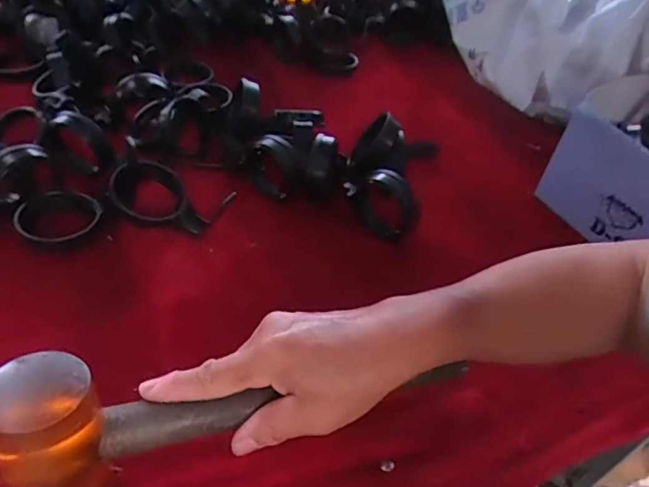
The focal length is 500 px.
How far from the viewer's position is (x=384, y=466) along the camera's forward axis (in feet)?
1.147

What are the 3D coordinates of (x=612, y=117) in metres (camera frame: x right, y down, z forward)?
(0.335, -0.147, 0.581)

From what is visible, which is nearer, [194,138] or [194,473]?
[194,473]

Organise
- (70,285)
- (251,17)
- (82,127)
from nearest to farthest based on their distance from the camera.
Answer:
(70,285) → (82,127) → (251,17)

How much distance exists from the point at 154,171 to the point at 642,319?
1.461 feet

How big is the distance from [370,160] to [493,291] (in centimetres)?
27.2

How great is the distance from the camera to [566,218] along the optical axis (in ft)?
1.976

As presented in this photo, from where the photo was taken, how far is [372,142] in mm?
538

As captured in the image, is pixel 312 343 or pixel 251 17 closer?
pixel 312 343

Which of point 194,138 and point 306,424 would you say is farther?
point 194,138

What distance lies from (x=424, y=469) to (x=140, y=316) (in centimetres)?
25.2

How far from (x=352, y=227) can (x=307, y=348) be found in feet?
0.952

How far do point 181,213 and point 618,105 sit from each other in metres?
0.507

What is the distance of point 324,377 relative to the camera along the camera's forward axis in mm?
281

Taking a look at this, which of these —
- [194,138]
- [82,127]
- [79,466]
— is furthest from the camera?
[194,138]

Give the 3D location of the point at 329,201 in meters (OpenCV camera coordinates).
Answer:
(0.005, -0.046, 0.548)

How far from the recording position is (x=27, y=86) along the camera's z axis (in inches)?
26.65

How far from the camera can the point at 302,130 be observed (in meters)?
0.595

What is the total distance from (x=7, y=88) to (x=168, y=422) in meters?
0.598

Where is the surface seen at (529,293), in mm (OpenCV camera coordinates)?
(134, 32, 326)

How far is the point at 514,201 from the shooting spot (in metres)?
0.614

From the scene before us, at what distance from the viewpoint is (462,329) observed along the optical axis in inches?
12.20

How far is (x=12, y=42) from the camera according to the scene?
0.779 m
